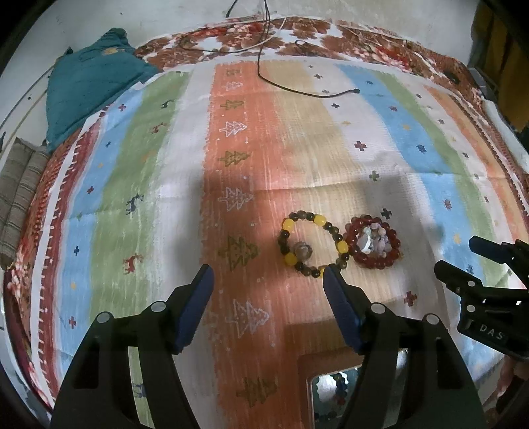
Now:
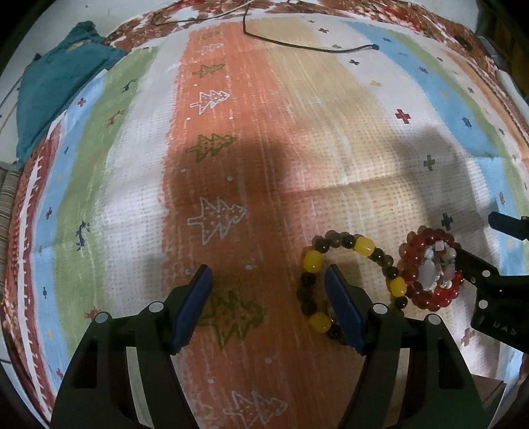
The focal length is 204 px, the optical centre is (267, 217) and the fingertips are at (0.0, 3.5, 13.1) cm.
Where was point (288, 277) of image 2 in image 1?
[274, 232]
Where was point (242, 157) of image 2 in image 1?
[253, 166]
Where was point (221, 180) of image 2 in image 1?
[239, 178]
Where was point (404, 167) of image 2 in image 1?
[354, 178]
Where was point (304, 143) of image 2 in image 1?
[289, 161]
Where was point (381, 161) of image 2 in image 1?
[337, 174]
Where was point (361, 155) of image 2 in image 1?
[324, 169]
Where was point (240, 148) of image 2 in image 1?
[251, 161]
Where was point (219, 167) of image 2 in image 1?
[239, 171]
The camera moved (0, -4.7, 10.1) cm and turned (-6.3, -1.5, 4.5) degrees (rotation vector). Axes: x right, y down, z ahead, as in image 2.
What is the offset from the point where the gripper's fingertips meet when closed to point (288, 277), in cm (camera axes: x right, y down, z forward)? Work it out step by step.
Same point in image 1: (274, 232)
Lens distortion: small
Without the rotation = (274, 232) rotated by (6.3, 1.5, -4.5) degrees = (280, 209)
Parallax in y = 209 - 277 = -68 px
Pixels from centre = 209 - 217 = -8 px
Depth = (focal length * move down - pixels from centre * move ahead) / parallax = (204 * (-4.7) - (-8) * 10.1) / (-68) = (-958.8 - (-80.8)) / (-68) = -878 / (-68) = 12.9 cm
Right of the camera: about 1.4 cm
Down from the camera: about 4.0 cm
Offset = (right, down, depth) - fingertips = (1.4, 4.0, 12.9) - (0.0, 3.5, 13.1) = (1.4, 0.5, -0.2) cm
Between the fingers? yes
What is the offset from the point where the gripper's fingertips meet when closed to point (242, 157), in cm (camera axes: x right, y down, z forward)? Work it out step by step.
Same point in image 1: (253, 166)
Lens distortion: small
Without the rotation = (253, 166) rotated by (6.3, 1.5, -4.5) degrees = (253, 143)
Parallax in y = 143 - 157 = -14 px
Pixels from centre = 143 - 217 = -74 px
Depth = (focal length * move down - pixels from centre * move ahead) / parallax = (204 * (-4.7) - (-74) * 10.1) / (-14) = (-958.8 - (-747.4)) / (-14) = -211.4 / (-14) = 15.1 cm
Right of the camera: about -2.0 cm
Down from the camera: about -4.7 cm
Offset = (right, down, depth) - fingertips = (-2.0, -4.7, 15.1) - (0.0, 3.5, 13.1) = (-2.0, -8.2, 2.0) cm
Between the fingers? no
